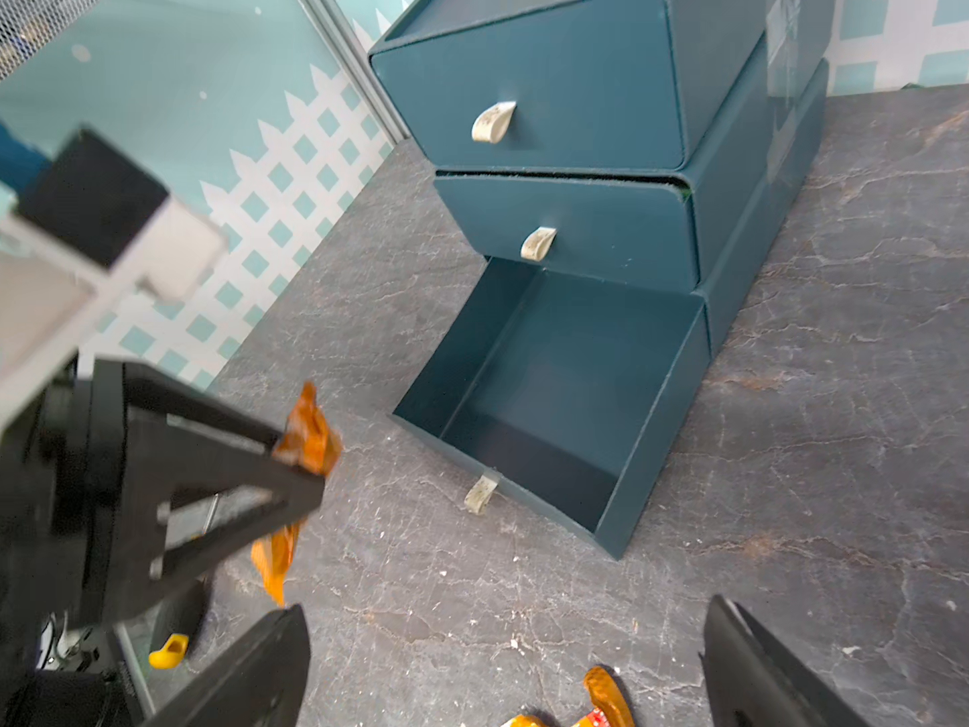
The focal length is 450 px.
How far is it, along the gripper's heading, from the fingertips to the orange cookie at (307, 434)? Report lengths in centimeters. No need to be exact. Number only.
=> 12
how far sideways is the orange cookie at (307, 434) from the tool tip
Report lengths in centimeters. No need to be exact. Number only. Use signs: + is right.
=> -9
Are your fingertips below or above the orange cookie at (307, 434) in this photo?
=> below
